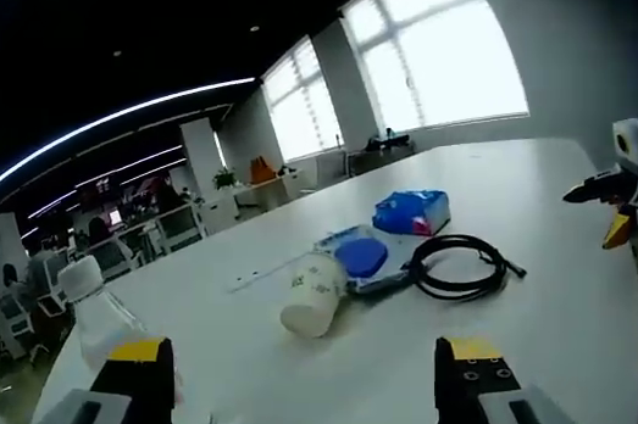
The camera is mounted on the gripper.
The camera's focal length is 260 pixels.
Query: I need the paper cup at the blue tissue pack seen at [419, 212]. Do I move it left or right in the picture?
Result: right
Query: If the blue tissue pack is your reference, is the paper cup up or down in this image?
Result: down
Query: Is the paper cup too wide for a 1 inch grip? Return a boolean.
Result: True
